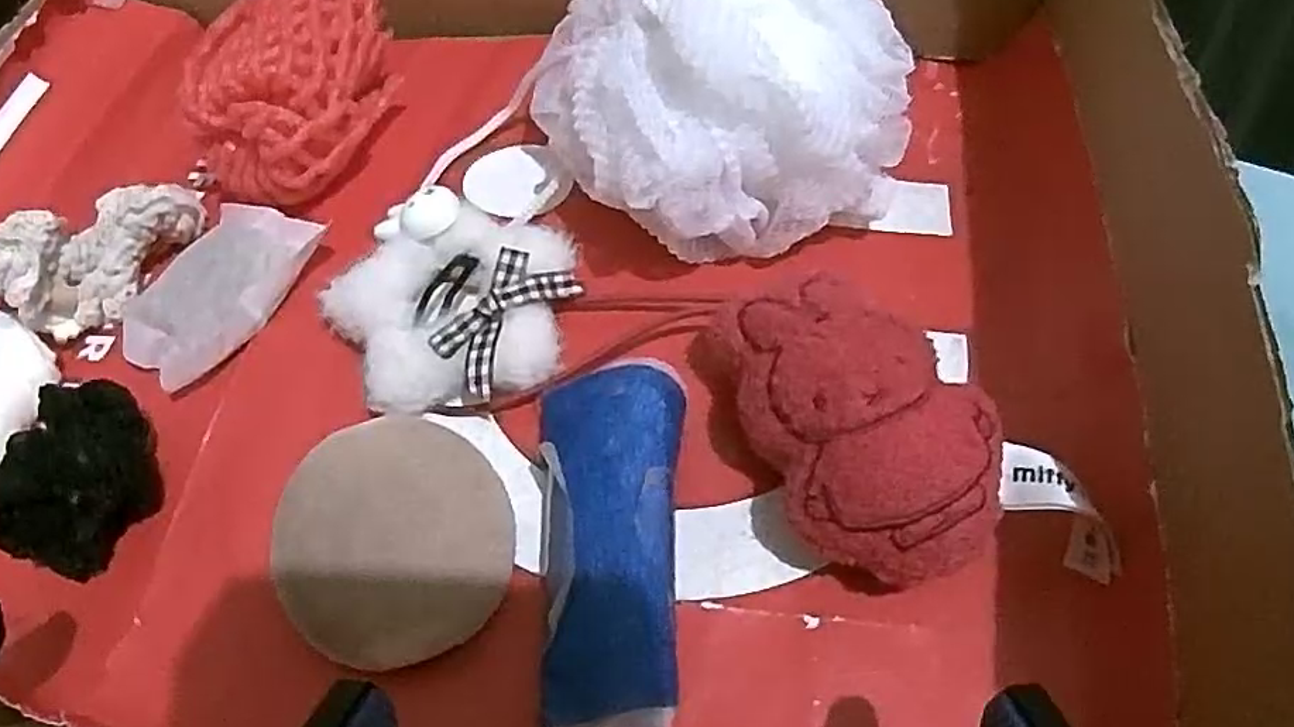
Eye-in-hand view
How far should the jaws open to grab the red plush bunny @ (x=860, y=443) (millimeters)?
It measures about 36 millimeters.
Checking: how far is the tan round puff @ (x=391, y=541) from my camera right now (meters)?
It's about 0.167 meters away.
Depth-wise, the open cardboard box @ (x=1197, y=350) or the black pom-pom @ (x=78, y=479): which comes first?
the open cardboard box
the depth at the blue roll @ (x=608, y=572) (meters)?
The blue roll @ (x=608, y=572) sits about 0.155 meters away.
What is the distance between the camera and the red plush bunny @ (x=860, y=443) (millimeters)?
About 152 millimeters.
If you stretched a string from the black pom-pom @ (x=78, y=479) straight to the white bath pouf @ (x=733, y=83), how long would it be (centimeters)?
About 16.5 centimeters, straight-line.
